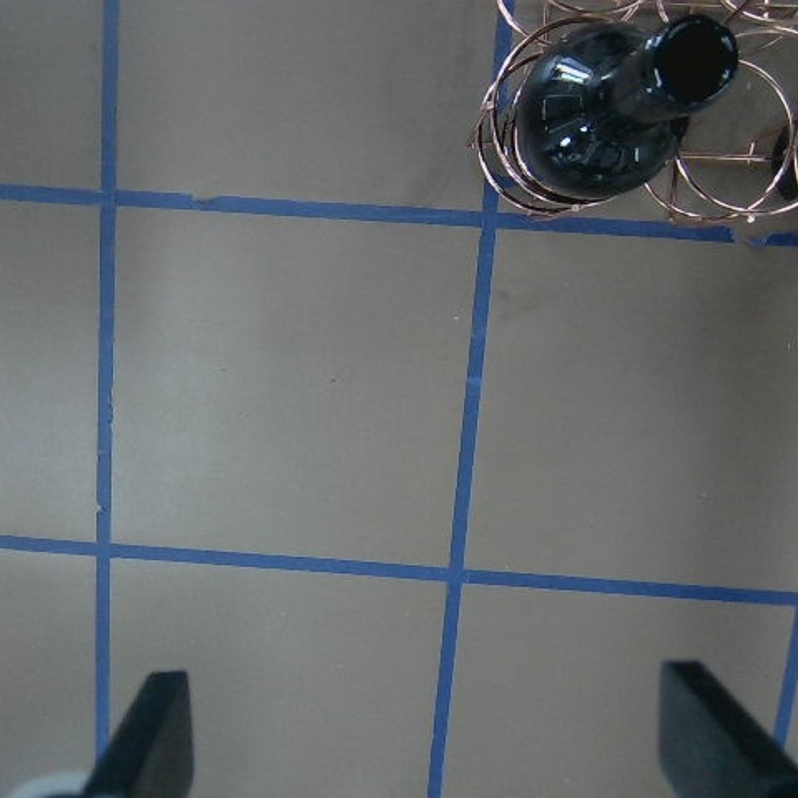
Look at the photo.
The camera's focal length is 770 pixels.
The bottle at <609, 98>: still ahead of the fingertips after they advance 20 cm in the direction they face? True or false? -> False.
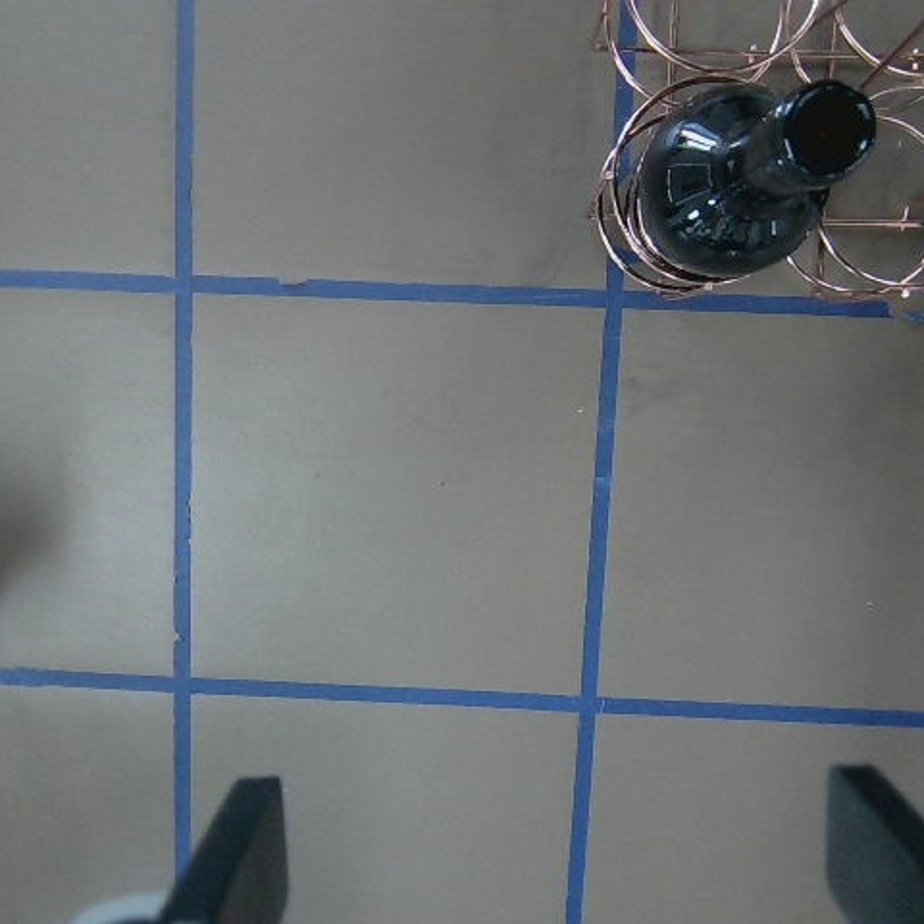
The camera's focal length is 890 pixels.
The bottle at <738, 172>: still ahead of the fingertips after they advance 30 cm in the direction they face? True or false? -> False.
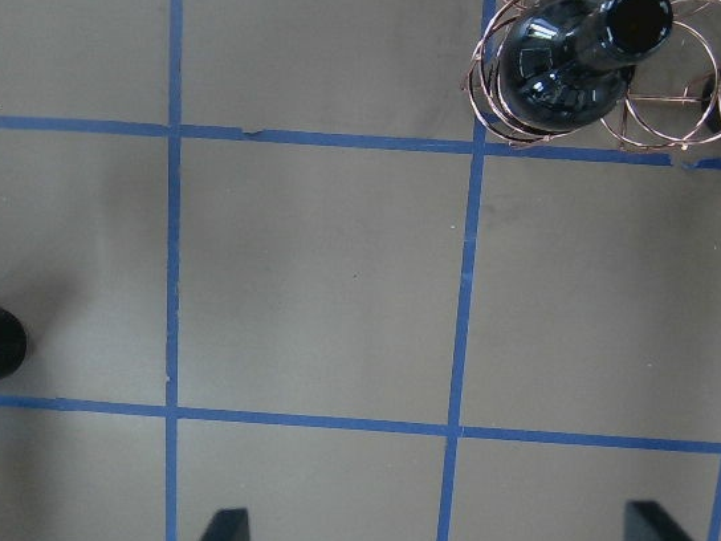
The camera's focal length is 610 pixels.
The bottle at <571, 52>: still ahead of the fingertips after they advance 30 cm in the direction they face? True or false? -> False.
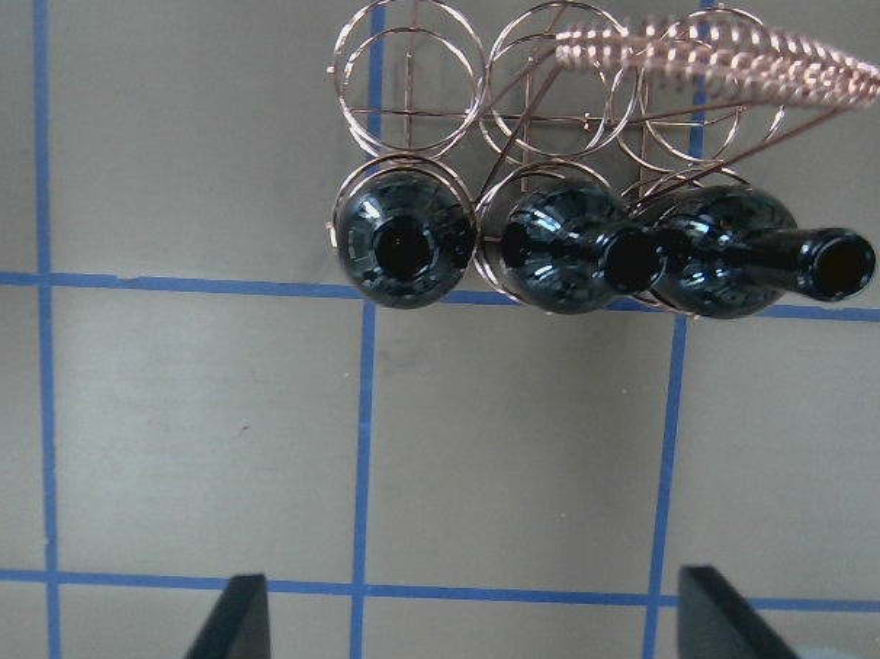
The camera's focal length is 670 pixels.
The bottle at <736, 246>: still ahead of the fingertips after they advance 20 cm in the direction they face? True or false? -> False.
